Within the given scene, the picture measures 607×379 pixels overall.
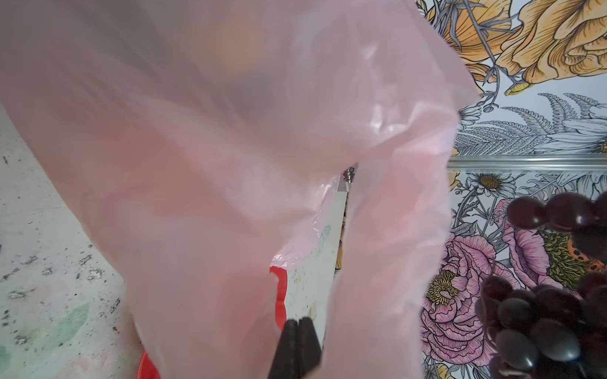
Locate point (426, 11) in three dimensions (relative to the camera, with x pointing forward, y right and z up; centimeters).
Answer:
(45.5, 22.0, 29.9)

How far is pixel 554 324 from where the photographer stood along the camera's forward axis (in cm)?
12.6

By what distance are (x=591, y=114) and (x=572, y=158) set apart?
0.171m

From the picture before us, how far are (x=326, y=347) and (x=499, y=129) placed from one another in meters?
0.830

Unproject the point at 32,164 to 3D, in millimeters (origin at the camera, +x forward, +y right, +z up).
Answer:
(183, -203, 17)

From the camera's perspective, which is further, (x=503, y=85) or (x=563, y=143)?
(x=563, y=143)

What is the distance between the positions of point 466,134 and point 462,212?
0.744ft

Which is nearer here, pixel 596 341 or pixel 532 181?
pixel 596 341

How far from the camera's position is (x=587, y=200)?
11.7 cm

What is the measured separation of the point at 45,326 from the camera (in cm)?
19.3

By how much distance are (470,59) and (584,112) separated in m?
0.313

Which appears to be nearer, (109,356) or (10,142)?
(10,142)

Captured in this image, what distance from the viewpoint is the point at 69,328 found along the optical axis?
20.6cm

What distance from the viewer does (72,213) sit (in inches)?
8.08

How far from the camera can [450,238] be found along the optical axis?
778 millimetres

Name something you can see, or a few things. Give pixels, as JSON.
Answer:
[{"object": "thin film", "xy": [221, 151]}]

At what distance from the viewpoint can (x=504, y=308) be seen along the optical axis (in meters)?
0.145

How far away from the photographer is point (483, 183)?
796 mm
